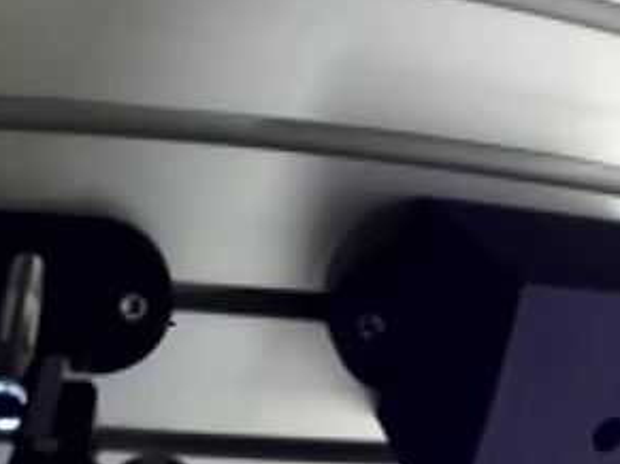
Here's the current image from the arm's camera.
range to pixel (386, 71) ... 226 mm.
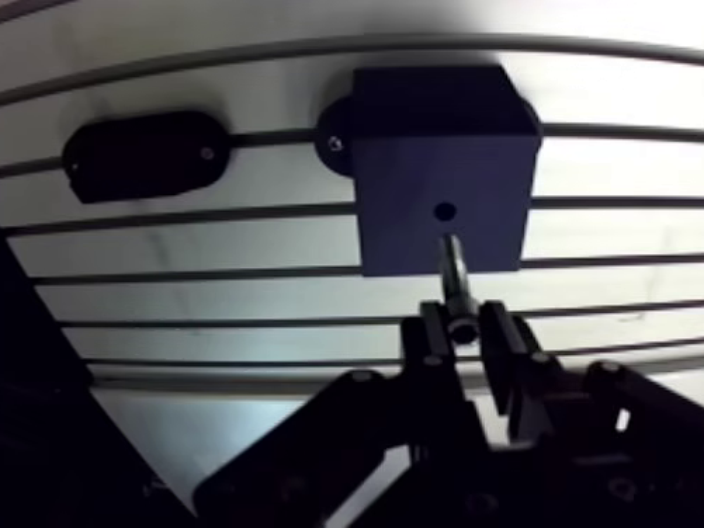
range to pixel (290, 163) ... 292 mm.
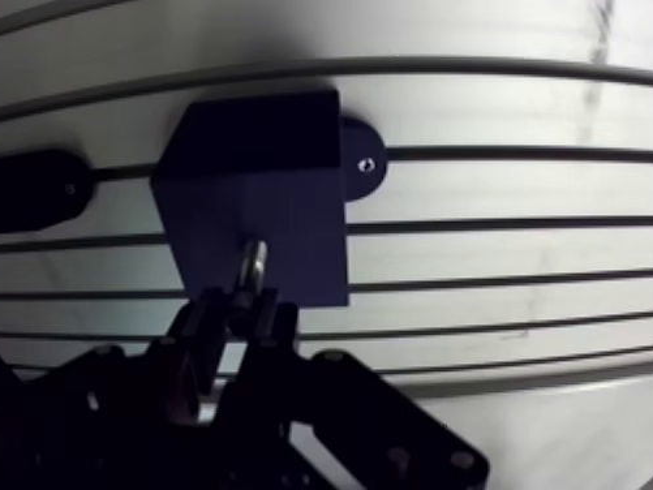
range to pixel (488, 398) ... 400 mm.
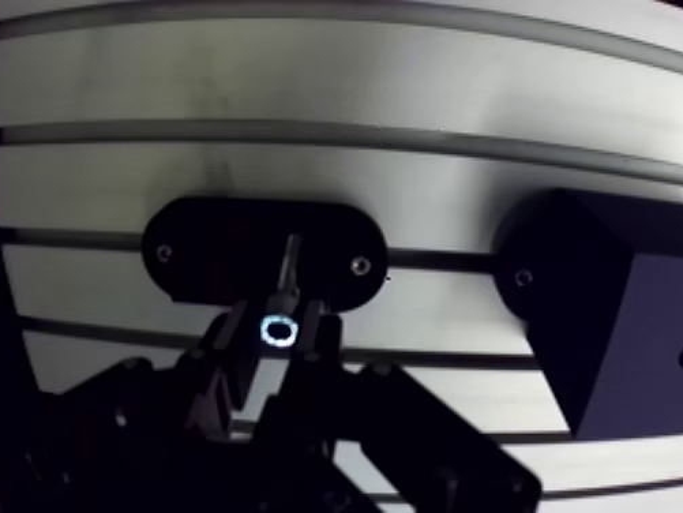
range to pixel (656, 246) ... 146 mm.
